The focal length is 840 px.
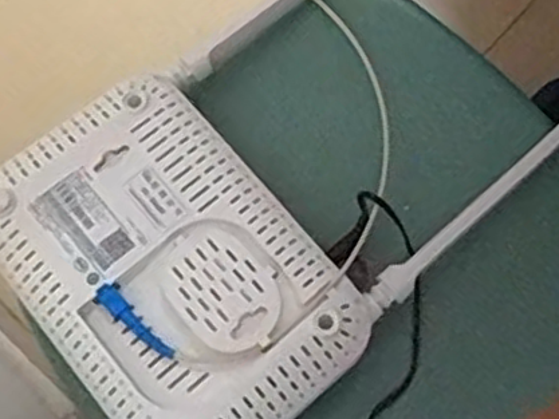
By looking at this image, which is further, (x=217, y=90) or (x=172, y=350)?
(x=217, y=90)

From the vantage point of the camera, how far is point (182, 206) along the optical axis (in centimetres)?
40.6

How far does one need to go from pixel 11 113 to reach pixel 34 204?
1.838ft

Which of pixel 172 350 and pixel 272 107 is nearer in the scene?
pixel 172 350

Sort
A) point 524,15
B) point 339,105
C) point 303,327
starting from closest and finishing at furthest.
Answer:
point 303,327 → point 339,105 → point 524,15

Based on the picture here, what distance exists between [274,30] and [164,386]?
0.202 metres

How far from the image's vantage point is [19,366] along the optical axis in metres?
0.794

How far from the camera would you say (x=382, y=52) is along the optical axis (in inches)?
18.62

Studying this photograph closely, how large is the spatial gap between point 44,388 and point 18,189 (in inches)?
16.75

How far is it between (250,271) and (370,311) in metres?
0.059

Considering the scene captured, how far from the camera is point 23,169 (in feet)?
1.367

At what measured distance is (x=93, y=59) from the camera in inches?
38.46

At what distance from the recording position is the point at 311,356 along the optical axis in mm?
385

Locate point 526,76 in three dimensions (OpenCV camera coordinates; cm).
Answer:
(27.5, -14.8, 91.3)

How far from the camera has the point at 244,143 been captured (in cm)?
46.8

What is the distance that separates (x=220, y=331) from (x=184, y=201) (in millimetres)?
65

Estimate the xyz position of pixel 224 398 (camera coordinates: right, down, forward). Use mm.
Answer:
(-23, 82, 379)

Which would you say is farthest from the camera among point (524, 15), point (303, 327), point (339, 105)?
point (524, 15)

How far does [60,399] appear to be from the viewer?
2.587 feet

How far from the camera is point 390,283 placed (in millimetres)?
403

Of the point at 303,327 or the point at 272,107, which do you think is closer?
the point at 303,327

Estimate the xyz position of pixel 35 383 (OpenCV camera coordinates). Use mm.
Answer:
(-217, 154, 792)

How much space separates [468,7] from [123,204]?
0.665m
